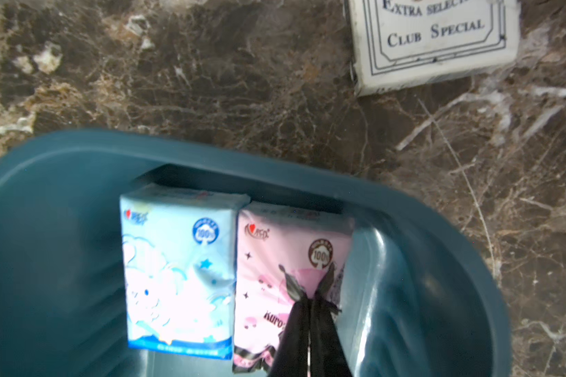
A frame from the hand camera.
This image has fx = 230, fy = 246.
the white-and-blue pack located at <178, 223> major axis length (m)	0.073
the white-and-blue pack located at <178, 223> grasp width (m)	0.050
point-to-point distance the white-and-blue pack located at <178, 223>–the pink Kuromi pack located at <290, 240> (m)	0.048
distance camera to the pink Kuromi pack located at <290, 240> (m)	0.097
